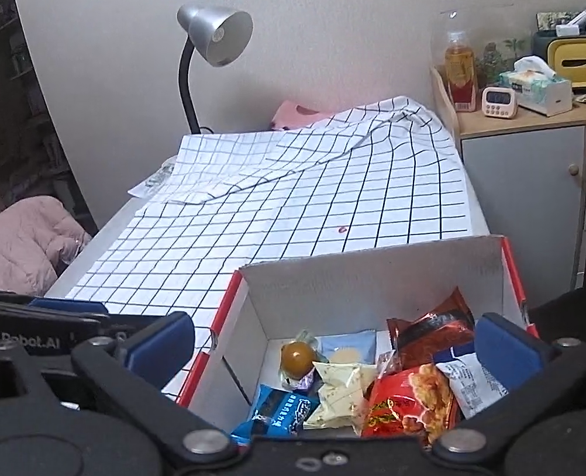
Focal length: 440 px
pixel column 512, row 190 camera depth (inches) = 33
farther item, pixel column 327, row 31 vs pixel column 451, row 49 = pixel column 327, row 31
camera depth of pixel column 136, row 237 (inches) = 34
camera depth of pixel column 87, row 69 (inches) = 49
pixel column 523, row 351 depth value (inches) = 4
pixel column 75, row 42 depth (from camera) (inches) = 47
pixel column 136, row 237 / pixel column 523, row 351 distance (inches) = 33
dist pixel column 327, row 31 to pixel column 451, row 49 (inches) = 14
